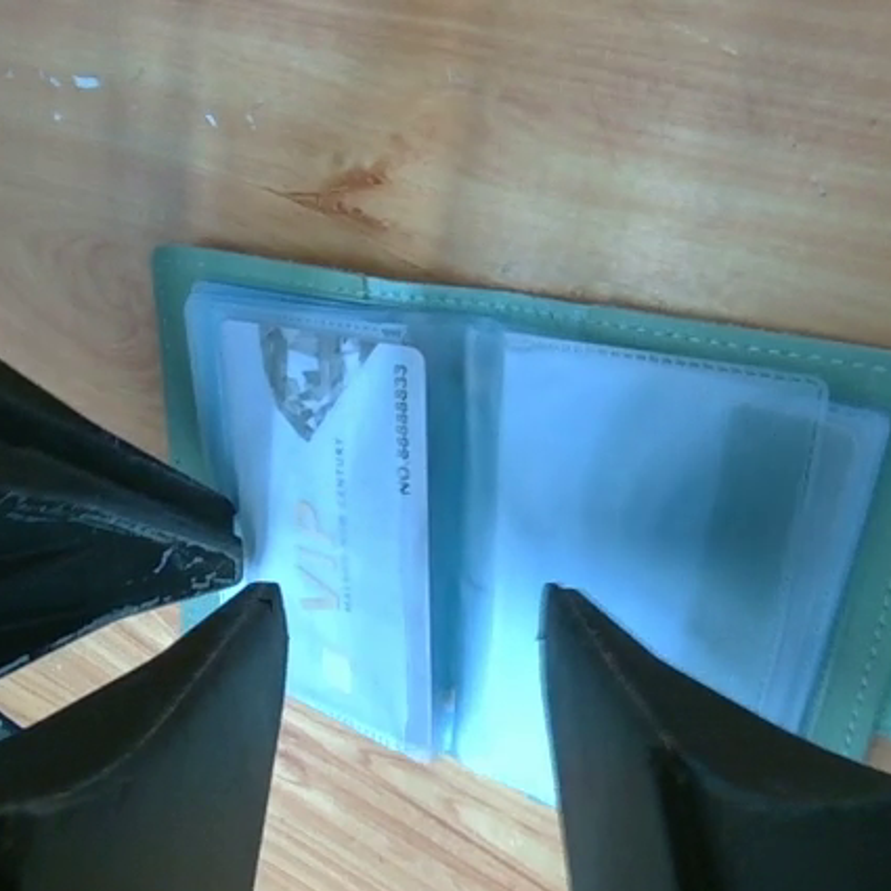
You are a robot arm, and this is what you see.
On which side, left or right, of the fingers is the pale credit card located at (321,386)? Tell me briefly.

Left, judging by the image.

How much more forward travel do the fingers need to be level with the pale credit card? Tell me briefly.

About 4.8 cm along the axis.

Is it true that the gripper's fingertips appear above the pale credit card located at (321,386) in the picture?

No.

